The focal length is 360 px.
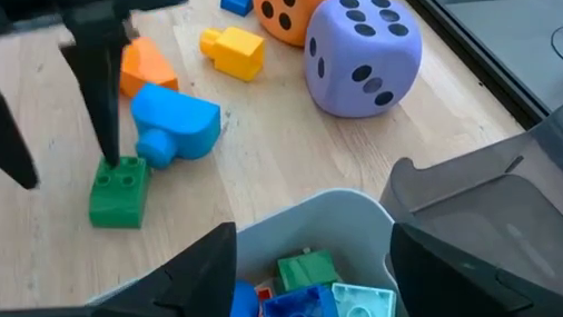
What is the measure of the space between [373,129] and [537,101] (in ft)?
0.570

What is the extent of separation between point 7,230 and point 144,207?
8.5 cm

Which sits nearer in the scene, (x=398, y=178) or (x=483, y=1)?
(x=398, y=178)

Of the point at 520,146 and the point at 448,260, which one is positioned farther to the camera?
the point at 520,146

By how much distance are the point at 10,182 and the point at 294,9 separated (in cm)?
27.4

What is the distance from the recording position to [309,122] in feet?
1.048

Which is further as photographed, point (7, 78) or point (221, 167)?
point (7, 78)

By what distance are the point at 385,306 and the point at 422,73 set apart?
0.923 feet

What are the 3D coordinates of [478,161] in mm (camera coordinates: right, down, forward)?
(146, 3, 264)

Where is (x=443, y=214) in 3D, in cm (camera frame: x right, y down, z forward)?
(12.6, 4.3, 27.6)

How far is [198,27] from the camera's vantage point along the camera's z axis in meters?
0.383

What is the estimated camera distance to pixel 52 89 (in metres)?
0.307

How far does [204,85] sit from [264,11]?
10.7cm

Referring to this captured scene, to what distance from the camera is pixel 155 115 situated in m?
0.262

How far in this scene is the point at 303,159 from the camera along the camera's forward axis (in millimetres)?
293

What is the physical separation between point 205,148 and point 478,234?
21.9 cm

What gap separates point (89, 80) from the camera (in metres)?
0.184

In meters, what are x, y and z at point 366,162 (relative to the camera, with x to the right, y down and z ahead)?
(0.071, 0.004, 0.300)

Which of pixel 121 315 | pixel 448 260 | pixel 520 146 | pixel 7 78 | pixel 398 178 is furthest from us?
pixel 7 78

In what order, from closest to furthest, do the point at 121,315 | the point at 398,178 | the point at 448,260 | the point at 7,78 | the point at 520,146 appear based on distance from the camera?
the point at 121,315 → the point at 448,260 → the point at 398,178 → the point at 520,146 → the point at 7,78

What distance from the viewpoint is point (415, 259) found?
8.9 centimetres

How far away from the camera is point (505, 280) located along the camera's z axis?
0.222ft

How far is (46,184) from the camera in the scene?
0.830 ft
